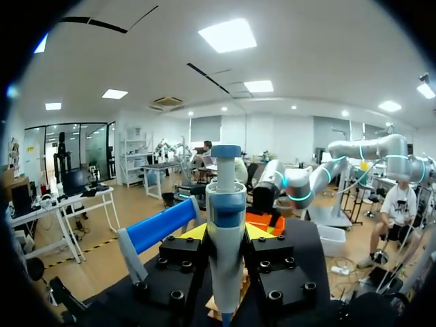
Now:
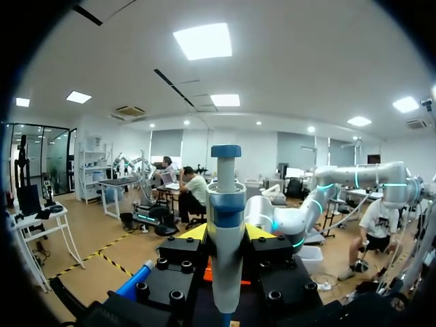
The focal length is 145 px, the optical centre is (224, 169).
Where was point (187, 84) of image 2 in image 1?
[220, 73]
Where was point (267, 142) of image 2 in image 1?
[303, 127]
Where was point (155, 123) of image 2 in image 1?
[193, 111]
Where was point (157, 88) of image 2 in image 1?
[192, 79]
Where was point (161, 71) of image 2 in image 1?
[194, 64]
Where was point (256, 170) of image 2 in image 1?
[293, 154]
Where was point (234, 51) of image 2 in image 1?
[258, 42]
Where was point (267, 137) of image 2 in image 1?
[303, 122]
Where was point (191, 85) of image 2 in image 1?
[225, 74]
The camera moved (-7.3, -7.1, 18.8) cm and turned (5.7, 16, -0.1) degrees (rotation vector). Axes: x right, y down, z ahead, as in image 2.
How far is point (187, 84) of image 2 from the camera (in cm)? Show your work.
Match in image 1: (220, 73)
Lens distortion: too large to triangulate
Depth ≈ 221.2 cm
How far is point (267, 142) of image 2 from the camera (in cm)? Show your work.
Match in image 1: (303, 127)
Lens distortion: too large to triangulate
Depth ≈ 526.1 cm
